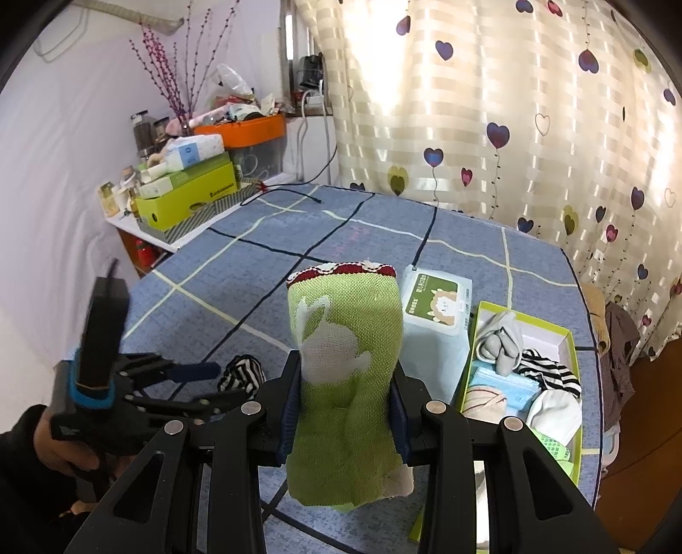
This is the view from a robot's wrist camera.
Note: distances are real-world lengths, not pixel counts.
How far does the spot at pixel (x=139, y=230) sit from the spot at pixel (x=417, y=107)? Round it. 32 inches
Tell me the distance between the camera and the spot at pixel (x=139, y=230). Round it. 23 inches
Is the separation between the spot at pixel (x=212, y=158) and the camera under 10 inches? nope
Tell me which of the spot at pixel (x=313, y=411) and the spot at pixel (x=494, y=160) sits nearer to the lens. the spot at pixel (x=313, y=411)
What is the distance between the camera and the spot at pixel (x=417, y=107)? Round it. 19 inches
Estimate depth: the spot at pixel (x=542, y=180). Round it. 17 inches
